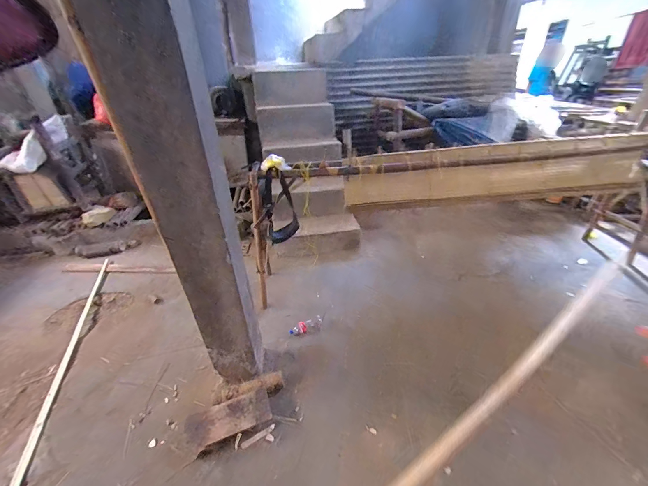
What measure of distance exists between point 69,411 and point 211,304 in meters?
0.876

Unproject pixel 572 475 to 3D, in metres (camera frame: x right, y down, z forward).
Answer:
(0.956, 0.892, 1.110)

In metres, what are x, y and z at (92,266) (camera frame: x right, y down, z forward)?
(-1.858, 0.190, 2.319)

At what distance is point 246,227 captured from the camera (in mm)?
2581

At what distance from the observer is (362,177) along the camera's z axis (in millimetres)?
1732

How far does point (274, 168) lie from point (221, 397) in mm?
1178

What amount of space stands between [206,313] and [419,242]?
1.932 meters

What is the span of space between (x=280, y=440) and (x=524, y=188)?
2036 mm

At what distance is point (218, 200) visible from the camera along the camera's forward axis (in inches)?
38.90

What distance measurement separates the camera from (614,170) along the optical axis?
1765mm

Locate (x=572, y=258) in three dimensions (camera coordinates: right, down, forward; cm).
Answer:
(187.0, 11.9, 216.8)

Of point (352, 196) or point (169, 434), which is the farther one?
point (352, 196)

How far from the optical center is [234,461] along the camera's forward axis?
1.161m

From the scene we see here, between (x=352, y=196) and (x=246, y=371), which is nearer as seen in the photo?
(x=246, y=371)

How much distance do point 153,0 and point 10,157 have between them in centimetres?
213.2

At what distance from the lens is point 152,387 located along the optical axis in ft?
4.730

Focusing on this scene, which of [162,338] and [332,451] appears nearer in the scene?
[332,451]

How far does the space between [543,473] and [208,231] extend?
1.577 m

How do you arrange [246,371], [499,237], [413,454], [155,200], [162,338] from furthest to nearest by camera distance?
[499,237], [162,338], [246,371], [413,454], [155,200]

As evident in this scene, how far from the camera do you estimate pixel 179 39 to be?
751mm

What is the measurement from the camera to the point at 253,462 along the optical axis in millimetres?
1163

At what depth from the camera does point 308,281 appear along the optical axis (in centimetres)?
207.6

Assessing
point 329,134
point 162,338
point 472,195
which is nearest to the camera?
point 162,338
